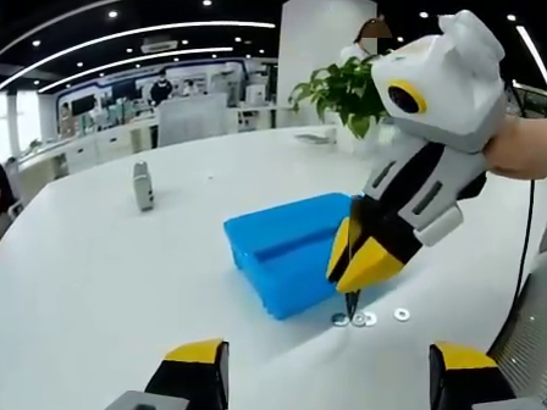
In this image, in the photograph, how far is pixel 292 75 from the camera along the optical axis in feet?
9.35

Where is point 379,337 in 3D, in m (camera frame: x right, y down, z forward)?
(0.088, 0.117, 0.191)

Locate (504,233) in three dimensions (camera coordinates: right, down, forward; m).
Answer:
(0.394, 0.045, 0.311)

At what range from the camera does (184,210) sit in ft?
1.46

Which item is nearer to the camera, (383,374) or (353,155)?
(383,374)

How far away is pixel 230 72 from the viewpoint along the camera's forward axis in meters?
4.37

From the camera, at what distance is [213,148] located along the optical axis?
88.5 cm

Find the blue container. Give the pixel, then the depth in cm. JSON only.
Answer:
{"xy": [294, 284], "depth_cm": 20.7}

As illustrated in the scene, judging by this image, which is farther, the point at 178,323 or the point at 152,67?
the point at 152,67

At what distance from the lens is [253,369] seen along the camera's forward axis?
177 mm

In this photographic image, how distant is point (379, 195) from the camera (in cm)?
17.1

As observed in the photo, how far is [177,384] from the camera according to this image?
70 mm

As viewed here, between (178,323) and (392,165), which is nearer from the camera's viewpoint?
(392,165)

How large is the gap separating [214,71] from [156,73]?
3.602 ft

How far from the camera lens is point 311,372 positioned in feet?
0.56

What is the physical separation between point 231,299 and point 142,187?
0.984 feet

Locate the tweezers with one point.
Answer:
(351, 303)

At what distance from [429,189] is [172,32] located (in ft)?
16.29

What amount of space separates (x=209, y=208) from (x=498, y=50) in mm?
444
